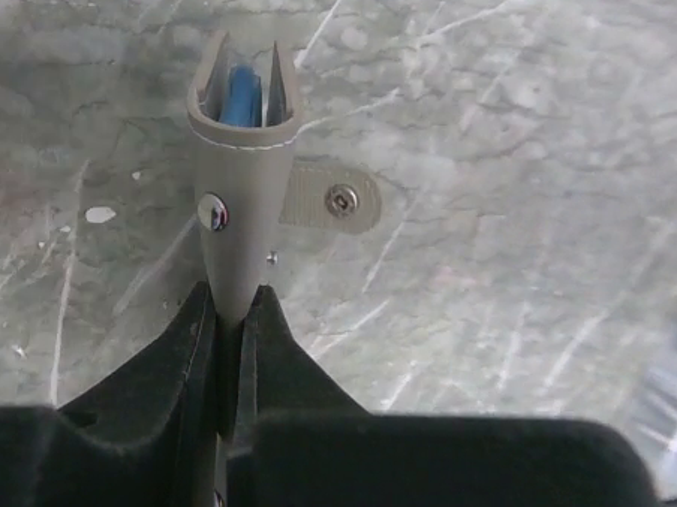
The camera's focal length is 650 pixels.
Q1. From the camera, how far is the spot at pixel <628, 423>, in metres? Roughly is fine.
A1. Roughly 0.39m.

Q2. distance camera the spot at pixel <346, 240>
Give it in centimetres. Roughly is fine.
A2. Roughly 24cm.

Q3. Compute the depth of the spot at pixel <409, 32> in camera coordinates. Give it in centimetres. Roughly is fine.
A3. Roughly 22cm.

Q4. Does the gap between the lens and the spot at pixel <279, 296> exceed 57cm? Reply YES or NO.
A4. NO.

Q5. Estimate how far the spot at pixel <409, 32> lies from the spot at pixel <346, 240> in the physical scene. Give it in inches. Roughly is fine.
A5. Roughly 3in.

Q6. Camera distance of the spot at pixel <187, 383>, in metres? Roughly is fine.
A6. Roughly 0.09m.

